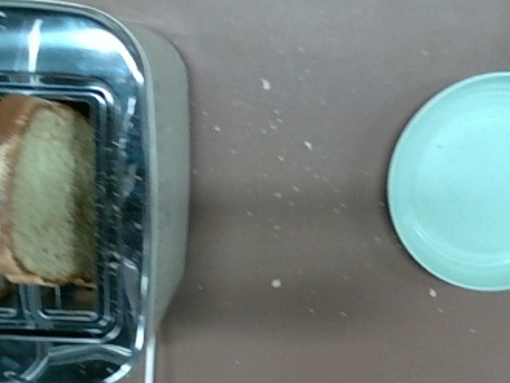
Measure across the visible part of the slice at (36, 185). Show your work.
Real span ≈ 10.4 cm
Edge pixels: (36, 98), (36, 283)
Apparent span = 283 - 98 = 185 px
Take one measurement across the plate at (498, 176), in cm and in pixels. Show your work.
Real span ≈ 19.9 cm
Edge pixels: (498, 73), (498, 289)
Apparent span = 289 - 73 = 216 px
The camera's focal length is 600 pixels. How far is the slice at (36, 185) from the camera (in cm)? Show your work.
Distance = focal length × real span / apparent span = 600 × 10.4 / 185 = 33.7 cm
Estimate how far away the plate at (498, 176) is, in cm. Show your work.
Distance = focal length × real span / apparent span = 600 × 19.9 / 216 = 55.3 cm
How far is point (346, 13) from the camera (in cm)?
52.0
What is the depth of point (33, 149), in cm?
32.3
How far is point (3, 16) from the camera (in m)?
0.341
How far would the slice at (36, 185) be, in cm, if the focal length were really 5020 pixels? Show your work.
Distance = focal length × real span / apparent span = 5020 × 10.4 / 185 = 282.2 cm
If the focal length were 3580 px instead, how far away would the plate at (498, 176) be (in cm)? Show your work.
Distance = focal length × real span / apparent span = 3580 × 19.9 / 216 = 329.8 cm
